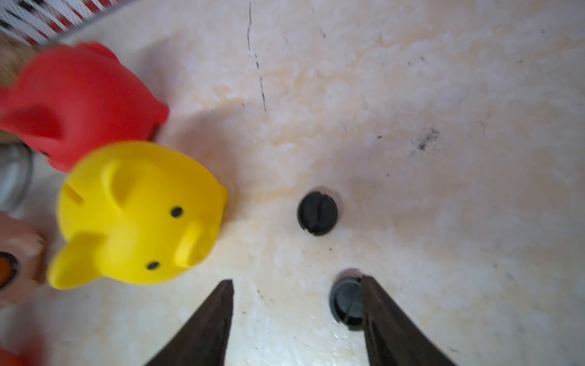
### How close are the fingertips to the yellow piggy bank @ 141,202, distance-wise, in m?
approx 0.110 m

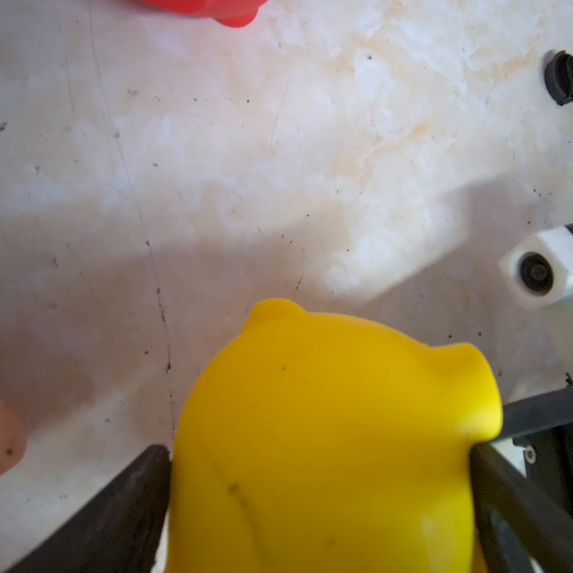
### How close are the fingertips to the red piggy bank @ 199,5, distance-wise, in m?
approx 0.158 m

